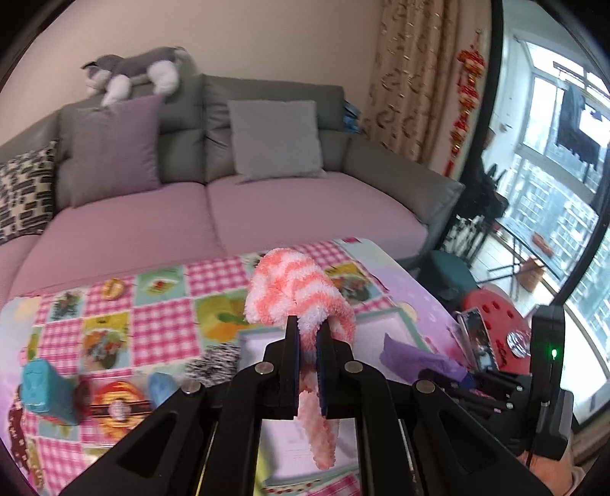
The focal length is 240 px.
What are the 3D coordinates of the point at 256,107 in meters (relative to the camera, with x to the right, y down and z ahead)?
(-0.206, -0.665, 0.833)

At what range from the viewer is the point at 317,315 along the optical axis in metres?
0.110

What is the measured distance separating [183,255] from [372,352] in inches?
18.29

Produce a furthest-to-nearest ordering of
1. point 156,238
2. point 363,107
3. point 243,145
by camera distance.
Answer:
point 363,107, point 243,145, point 156,238

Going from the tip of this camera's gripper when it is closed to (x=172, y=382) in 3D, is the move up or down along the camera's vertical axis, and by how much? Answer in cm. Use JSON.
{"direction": "down", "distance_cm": 11.5}

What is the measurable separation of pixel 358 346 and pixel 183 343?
0.950 ft

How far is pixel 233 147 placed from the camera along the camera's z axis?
89.3 cm

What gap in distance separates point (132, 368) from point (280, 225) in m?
0.528

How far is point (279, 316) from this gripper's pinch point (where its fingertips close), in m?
0.015

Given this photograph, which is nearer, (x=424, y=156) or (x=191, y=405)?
(x=191, y=405)

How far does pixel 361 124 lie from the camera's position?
4.992 ft

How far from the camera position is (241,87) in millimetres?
854

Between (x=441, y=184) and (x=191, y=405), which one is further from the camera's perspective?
(x=441, y=184)

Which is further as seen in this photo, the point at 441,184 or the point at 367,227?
the point at 441,184

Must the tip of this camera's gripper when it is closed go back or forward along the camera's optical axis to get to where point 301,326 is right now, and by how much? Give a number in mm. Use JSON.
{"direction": "back", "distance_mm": 21}

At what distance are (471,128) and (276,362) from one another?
1.453 meters

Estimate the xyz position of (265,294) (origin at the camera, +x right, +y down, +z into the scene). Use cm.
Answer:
(-2.4, 2.0, 14.3)

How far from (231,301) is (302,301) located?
0.326m

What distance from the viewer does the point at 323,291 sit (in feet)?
0.402

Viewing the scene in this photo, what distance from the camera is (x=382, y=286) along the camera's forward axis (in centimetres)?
49.0

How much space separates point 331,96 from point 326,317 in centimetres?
137.3

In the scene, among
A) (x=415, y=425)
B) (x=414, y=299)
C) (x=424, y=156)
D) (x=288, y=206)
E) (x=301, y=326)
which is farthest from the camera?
(x=424, y=156)

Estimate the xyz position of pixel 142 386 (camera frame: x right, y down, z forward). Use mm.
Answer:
(-198, 151, 206)

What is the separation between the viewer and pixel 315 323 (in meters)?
0.109

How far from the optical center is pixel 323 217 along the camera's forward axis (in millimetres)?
739

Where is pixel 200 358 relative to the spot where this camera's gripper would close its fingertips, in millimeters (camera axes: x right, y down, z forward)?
(-159, 112, 183)

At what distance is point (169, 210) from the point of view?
65.0 cm
